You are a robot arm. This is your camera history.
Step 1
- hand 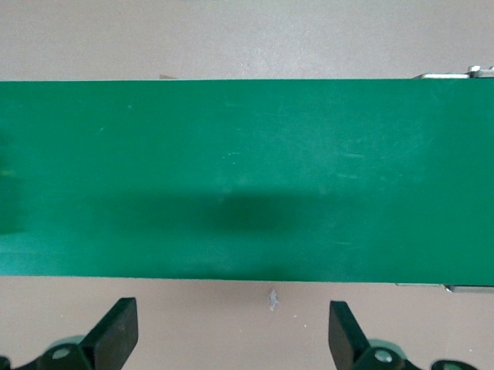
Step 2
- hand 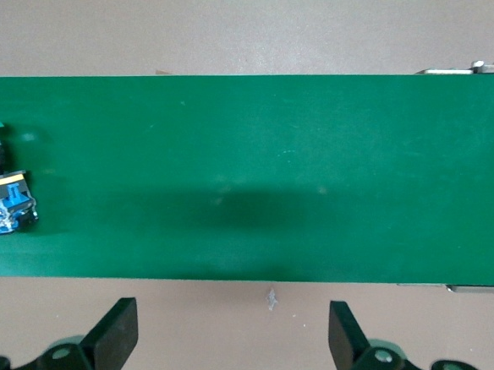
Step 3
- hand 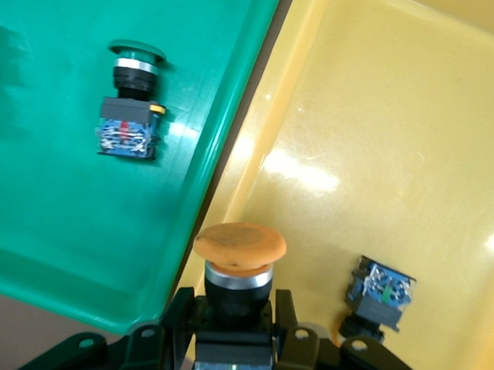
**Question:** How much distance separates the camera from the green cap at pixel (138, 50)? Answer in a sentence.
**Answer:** The estimated depth of the green cap at pixel (138, 50) from the camera is 225 millimeters.

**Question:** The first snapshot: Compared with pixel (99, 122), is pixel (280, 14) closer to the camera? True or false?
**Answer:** False

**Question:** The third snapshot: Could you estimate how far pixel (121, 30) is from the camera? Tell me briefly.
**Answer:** The distance from the camera to pixel (121, 30) is 251 millimeters.

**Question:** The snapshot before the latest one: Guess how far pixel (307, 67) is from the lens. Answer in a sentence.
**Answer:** By my estimate, pixel (307, 67) is 285 millimeters from the camera.

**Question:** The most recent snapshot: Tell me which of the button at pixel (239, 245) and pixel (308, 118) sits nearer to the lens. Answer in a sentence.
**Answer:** Comparing how far the button at pixel (239, 245) and pixel (308, 118) are from the camera, the nearer is the button at pixel (239, 245).

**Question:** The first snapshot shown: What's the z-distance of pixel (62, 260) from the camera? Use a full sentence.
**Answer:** The distance from the camera to pixel (62, 260) comes out to 260 millimeters.

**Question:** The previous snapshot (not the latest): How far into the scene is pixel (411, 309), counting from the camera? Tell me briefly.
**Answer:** The scene depth at pixel (411, 309) is 312 millimeters.

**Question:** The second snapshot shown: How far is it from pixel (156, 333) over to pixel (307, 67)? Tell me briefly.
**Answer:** The distance separating pixel (156, 333) and pixel (307, 67) is roughly 299 millimeters.

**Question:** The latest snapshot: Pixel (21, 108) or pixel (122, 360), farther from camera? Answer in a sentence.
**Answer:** Of the two, pixel (21, 108) and pixel (122, 360), the farther is pixel (21, 108).

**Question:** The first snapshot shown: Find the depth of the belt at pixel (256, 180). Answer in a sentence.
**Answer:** The belt at pixel (256, 180) is at a depth of 238 millimeters.

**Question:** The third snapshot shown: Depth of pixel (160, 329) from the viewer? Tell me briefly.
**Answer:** Pixel (160, 329) has a depth from the camera of 119 millimeters.

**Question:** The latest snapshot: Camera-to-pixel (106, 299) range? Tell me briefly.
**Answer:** The camera sees pixel (106, 299) at a depth of 243 millimeters.

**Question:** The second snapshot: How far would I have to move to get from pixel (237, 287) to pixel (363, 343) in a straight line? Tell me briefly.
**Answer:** From pixel (237, 287) to pixel (363, 343) it is 219 millimeters.

